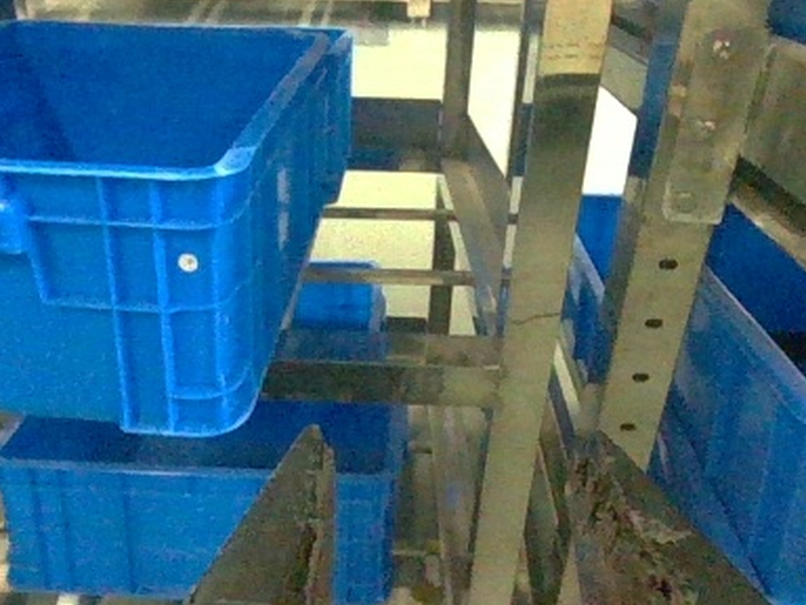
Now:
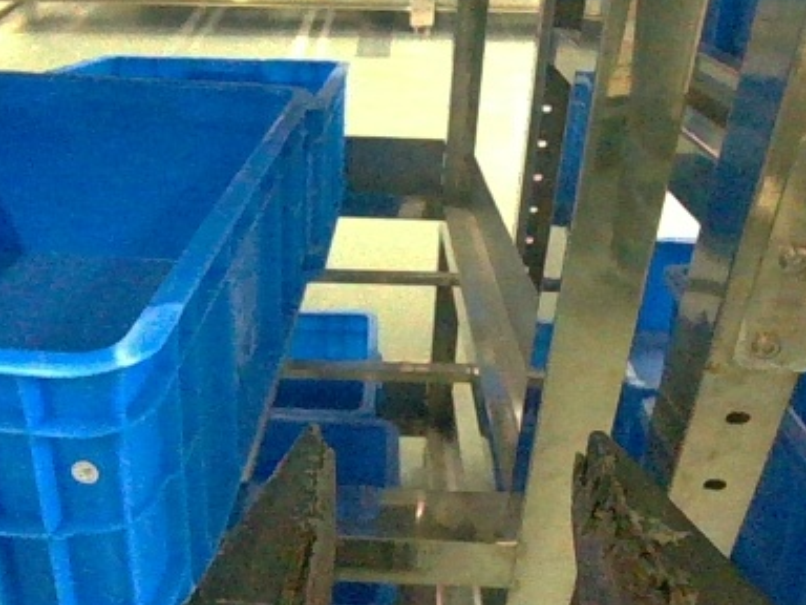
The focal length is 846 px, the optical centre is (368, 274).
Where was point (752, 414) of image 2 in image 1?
[679, 261]
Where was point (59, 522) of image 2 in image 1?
[168, 301]
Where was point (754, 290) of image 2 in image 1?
[674, 158]
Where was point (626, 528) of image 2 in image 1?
on the gripper
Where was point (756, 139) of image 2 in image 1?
[670, 42]
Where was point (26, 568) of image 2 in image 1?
[142, 339]
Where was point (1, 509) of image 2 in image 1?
[127, 292]
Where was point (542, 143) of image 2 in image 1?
[528, 100]
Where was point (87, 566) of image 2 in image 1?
[185, 337]
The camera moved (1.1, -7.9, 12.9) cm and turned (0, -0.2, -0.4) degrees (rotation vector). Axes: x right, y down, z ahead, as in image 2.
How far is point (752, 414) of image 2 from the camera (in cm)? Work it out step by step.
Match in image 1: (679, 261)
Lens distortion: small
Corrected for the turn = (679, 261) rotated by (0, 0.2, 0.4) degrees = (682, 263)
Shift in y = 263 − 414 = -151 px
Pixels from centre = 263 − 274 = -11 px
Depth = (focal length × move down − pixels from centre × move ahead) ÷ shift = (846 × (-7.9) − (-11) × 12.9) ÷ (-151) = (-6683.4 − (-141.9)) ÷ (-151) = -6541.5 ÷ (-151) = 43.3 cm
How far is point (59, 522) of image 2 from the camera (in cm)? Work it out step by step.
Match in image 1: (168, 301)
Lens distortion: small
Corrected for the turn = (168, 301) rotated by (0, 0.2, 0.4) degrees = (171, 300)
Shift in y = 300 − 522 = -222 px
Pixels from centre = 300 − 274 = 26 px
Depth = (focal length × move down − pixels from centre × move ahead) ÷ shift = (846 × (-7.9) − 26 × 12.9) ÷ (-222) = (-6683.4 − 335.4) ÷ (-222) = -7018.8 ÷ (-222) = 31.6 cm
